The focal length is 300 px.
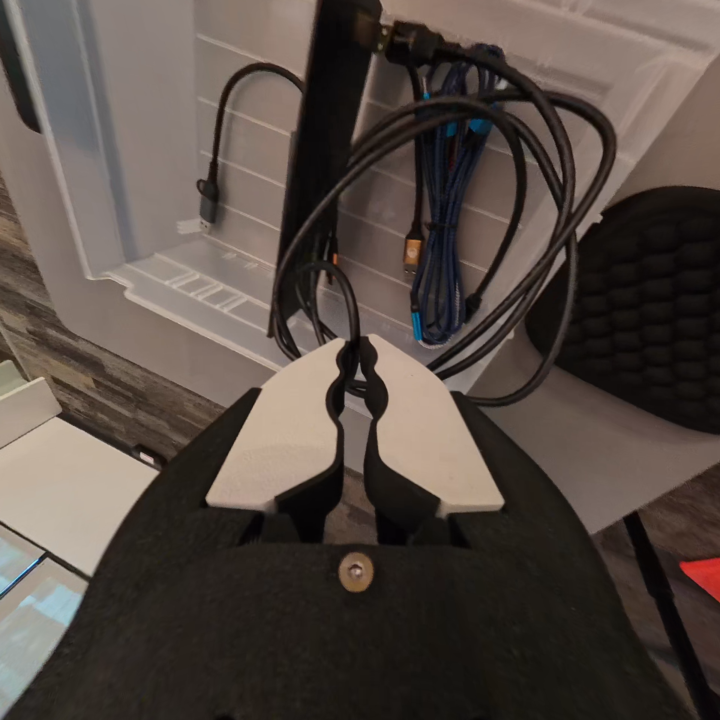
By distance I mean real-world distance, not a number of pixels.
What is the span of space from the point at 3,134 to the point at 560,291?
546 millimetres

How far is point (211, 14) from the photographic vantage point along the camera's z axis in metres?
0.20

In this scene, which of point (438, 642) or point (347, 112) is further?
point (347, 112)

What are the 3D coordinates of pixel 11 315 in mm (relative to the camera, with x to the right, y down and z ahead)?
(-2353, -302, 2037)

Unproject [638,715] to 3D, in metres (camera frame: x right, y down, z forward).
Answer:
(0.034, 0.043, 0.037)

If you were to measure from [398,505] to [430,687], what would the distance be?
3.2 cm

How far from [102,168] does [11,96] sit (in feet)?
0.71

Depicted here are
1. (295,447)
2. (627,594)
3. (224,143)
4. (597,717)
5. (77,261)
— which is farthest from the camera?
(627,594)

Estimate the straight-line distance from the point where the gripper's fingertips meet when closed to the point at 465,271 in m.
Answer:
0.13

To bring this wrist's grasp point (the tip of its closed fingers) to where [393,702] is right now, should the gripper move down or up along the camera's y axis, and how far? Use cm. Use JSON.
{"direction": "down", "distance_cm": 5.1}

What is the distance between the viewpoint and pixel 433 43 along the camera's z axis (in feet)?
0.50

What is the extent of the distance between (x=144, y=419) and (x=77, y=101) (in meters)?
2.48

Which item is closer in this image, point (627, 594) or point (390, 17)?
point (390, 17)

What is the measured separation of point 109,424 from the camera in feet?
7.99

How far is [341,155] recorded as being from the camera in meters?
0.20

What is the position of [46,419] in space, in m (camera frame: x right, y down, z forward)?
(-2.616, 0.493, 2.519)

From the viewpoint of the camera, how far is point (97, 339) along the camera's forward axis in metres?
0.45

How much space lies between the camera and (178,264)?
254 millimetres

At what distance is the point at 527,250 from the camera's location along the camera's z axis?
0.21 m

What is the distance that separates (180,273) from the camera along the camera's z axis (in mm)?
245

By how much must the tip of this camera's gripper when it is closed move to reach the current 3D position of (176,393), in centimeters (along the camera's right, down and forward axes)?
(-111.5, 21.4, 168.9)

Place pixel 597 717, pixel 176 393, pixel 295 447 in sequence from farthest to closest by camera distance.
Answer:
pixel 176 393 → pixel 295 447 → pixel 597 717

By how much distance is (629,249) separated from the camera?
178mm

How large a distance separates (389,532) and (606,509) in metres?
0.23

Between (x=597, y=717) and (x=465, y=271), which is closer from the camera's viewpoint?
(x=597, y=717)

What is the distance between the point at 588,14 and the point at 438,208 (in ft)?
0.32

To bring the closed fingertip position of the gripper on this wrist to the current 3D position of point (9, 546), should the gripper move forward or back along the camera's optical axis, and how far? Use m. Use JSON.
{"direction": "forward", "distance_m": 1.794}
